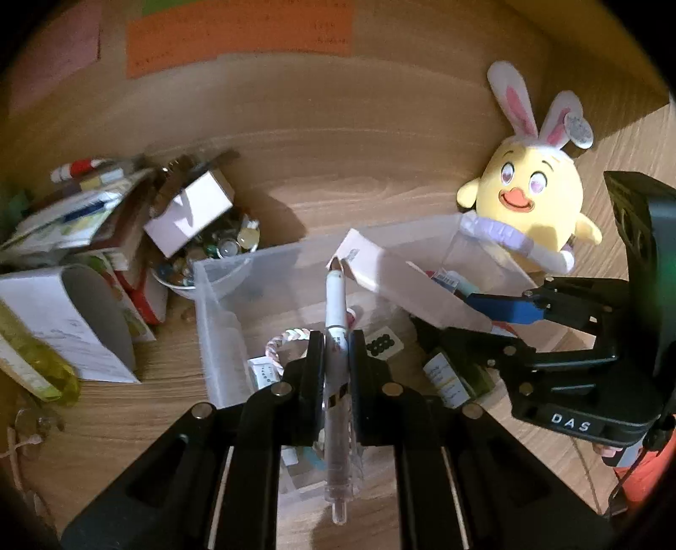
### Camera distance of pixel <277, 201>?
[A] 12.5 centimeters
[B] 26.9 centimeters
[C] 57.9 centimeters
[B]

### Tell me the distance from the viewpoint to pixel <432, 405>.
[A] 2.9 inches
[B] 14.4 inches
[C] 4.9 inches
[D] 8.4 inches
[A]

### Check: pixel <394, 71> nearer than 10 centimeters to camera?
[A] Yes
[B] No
[B]

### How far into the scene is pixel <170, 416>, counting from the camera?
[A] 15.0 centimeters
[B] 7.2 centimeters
[A]

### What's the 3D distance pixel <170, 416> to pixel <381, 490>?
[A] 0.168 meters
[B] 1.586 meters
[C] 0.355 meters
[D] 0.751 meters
[A]

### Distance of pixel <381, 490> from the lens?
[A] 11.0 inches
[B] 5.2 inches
[B]

